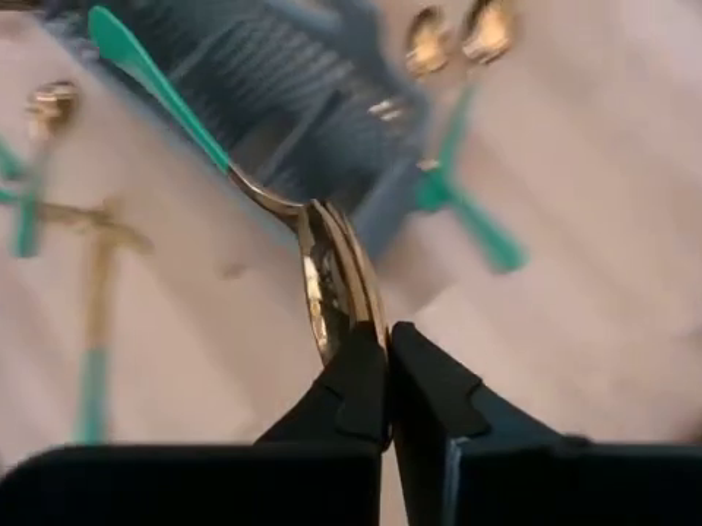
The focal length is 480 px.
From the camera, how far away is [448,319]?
14.42 inches

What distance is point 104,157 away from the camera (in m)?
0.420

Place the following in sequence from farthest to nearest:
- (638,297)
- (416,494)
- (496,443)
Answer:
1. (638,297)
2. (416,494)
3. (496,443)

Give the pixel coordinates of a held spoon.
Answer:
(322, 278)

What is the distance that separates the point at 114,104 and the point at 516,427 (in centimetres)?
46.9

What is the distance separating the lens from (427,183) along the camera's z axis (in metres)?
0.388

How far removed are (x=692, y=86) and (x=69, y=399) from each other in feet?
1.842

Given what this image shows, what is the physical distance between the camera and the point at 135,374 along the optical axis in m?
0.378

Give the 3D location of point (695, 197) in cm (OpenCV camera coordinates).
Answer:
(26.4, -5.0, 36.9)

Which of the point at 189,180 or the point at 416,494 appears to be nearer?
the point at 416,494

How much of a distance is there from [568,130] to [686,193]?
100 millimetres

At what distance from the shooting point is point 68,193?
41.5 cm

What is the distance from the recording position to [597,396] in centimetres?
34.6

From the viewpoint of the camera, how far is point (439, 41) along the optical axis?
0.412 meters

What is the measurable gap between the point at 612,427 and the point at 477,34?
33.0 centimetres

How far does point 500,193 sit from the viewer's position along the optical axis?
1.257 ft

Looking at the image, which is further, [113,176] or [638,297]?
[113,176]

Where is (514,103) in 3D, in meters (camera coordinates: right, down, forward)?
(0.135, -0.133, 0.398)
